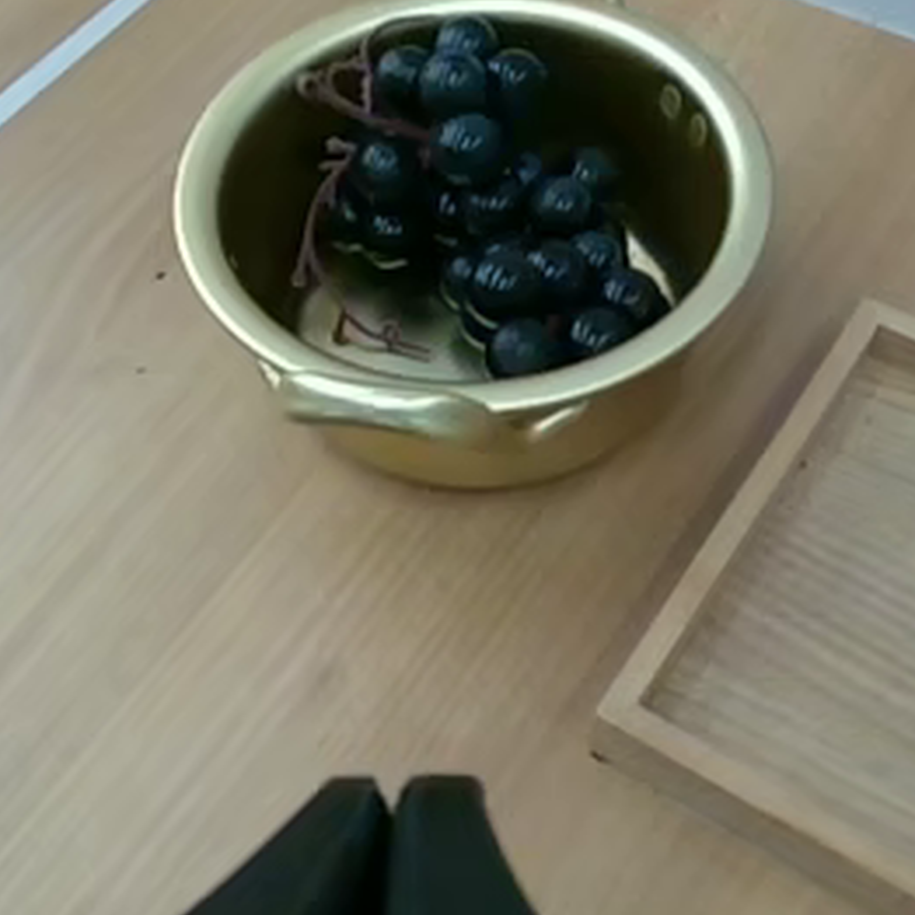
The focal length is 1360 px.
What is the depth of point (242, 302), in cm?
35.3
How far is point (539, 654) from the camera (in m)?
0.372
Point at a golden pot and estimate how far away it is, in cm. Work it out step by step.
Position in the image: (647, 96)
Opposite edges: (336, 15), (642, 427)
Apparent size = sqrt((642 - 336)**2 + (427 - 15)**2) = 513 px
Physical size ~ 16.0 cm
Distance from the camera = focal length * physical size / apparent size = 1360 * 16.0 / 513 = 42.4 cm
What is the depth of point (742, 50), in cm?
50.9
